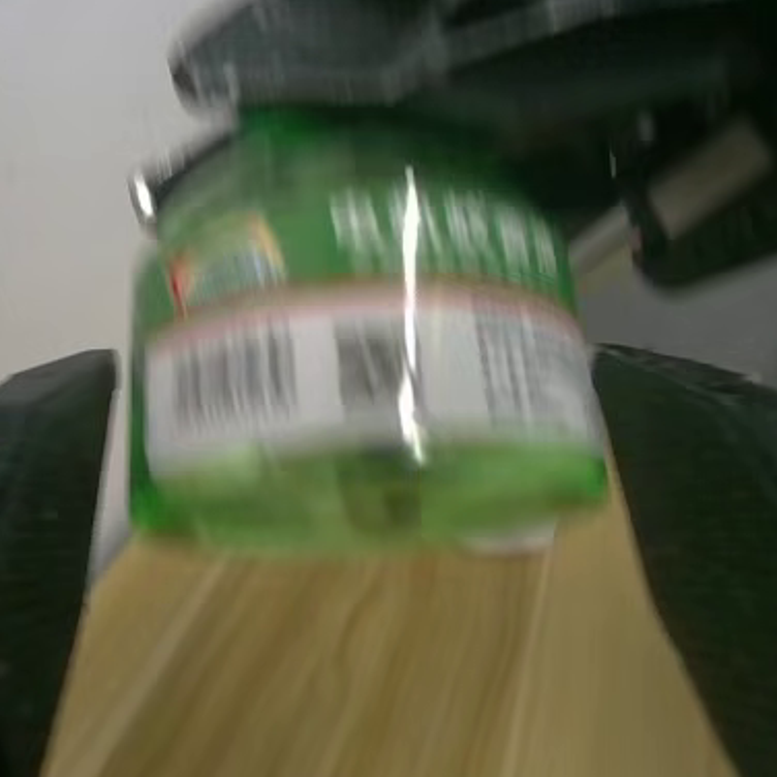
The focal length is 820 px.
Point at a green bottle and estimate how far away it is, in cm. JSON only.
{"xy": [360, 379], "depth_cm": 7.9}
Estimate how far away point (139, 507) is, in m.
0.088
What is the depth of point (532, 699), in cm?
33.5
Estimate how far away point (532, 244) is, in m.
0.090
